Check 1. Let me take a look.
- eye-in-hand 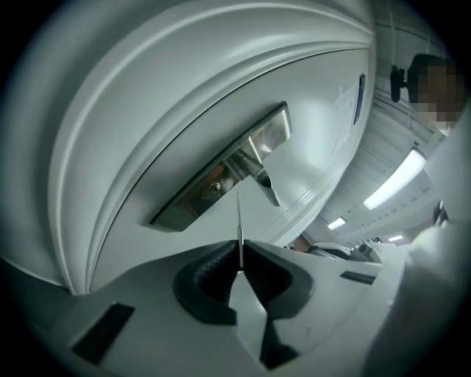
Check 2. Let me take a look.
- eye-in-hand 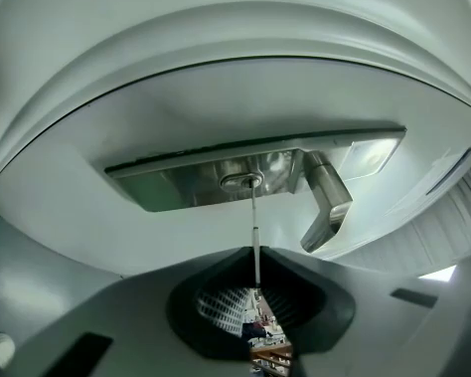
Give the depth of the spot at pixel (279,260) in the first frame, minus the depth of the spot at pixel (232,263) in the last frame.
-2.1 cm
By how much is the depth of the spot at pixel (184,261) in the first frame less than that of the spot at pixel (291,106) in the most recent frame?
2.5 cm
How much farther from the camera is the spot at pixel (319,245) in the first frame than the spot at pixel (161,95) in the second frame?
7.4 cm
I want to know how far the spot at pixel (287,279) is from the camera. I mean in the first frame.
5.0 cm
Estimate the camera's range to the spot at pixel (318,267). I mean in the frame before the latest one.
4.8 cm
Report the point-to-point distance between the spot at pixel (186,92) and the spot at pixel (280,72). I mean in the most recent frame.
5.5 cm
